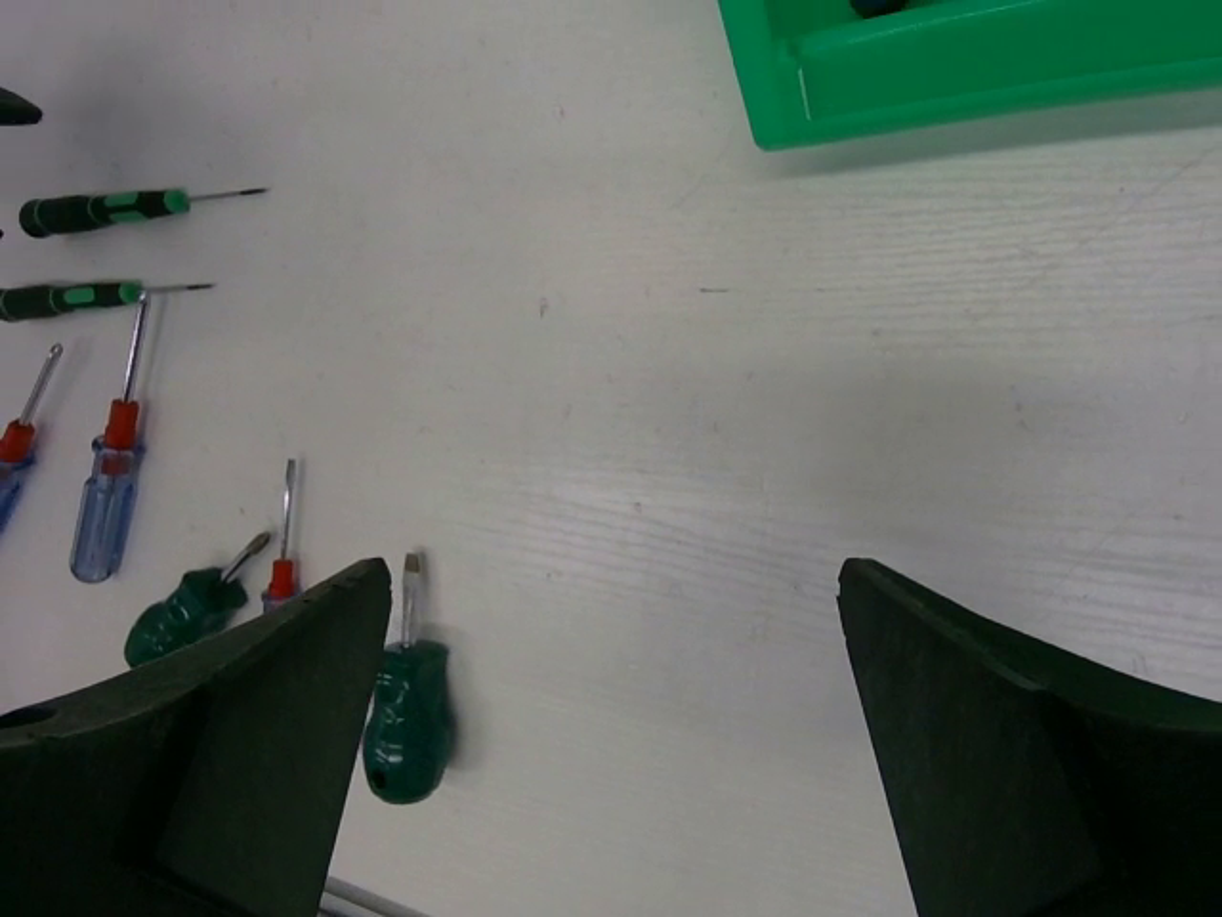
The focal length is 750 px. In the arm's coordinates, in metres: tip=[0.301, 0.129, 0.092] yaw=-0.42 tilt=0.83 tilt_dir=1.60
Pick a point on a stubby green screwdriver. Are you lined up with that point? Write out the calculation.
Stubby green screwdriver: pixel (405, 717)
Going straight down, the gripper lands at: (752, 502)
Gap right in the image ≈ -0.127 m
Gap up in the image ≈ -0.088 m
Image right, in the arm's axes = (cos(yaw), sin(yaw)) = (cos(-0.42), sin(-0.42)) = (0.913, -0.408)
Image up, in the arm's axes = (-sin(yaw), cos(yaw)) = (0.408, 0.913)
Move = gap right · image right + gap up · image up = -0.127 · (0.913, -0.408) + (-0.088) · (0.408, 0.913) = (-0.152, -0.029) m
Target = tip + move = (0.301, 0.129) + (-0.152, -0.029) = (0.149, 0.100) m
Distance to move = √((-0.152)² + (-0.029)²) = 0.155 m
Lined up (within 0.02 m)? 0.155 ≥ 0.02, so no
